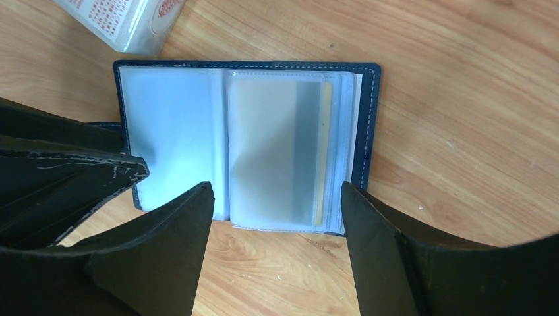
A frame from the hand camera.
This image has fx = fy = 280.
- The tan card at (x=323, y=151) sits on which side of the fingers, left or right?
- right
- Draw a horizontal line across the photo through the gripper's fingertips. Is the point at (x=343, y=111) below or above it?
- above
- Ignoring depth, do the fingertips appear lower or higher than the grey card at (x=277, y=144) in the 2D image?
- lower
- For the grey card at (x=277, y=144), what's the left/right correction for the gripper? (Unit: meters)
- 0.006 m to the right
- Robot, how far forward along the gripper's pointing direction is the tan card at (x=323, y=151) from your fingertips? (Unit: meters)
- 0.022 m
